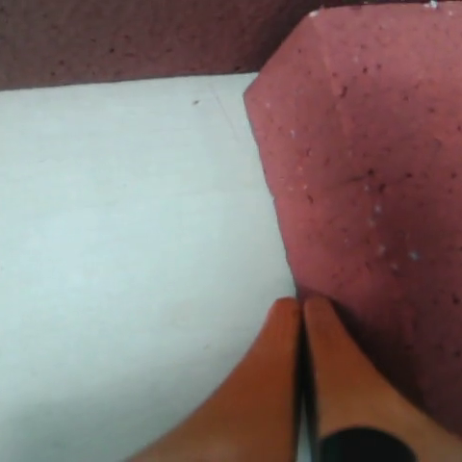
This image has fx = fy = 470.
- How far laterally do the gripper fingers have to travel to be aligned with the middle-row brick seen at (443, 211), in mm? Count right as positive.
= 30
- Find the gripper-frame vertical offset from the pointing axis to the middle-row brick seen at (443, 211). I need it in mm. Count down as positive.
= -35
